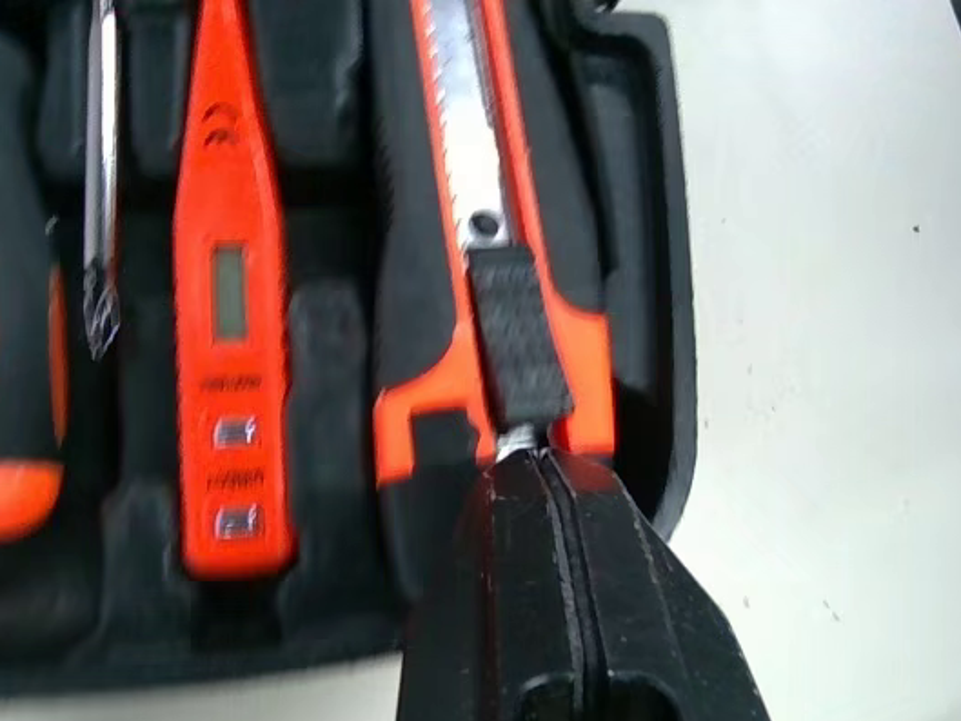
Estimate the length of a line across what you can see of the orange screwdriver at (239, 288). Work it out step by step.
Real span ≈ 1.6 cm
Endpoints: (174, 291), (285, 287)
Span in the image = √((285 − 174)² + (291 − 287)²) = 111 px
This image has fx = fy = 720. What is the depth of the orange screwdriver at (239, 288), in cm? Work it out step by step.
Depth = focal length × real span ÷ span in the image = 720 × 1.6 ÷ 111 = 10.4 cm
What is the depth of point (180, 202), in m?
0.111
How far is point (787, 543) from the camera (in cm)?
13.4
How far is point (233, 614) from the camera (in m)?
0.103
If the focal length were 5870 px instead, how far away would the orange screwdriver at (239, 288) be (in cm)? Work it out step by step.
Depth = focal length × real span ÷ span in the image = 5870 × 1.6 ÷ 111 = 84.6 cm
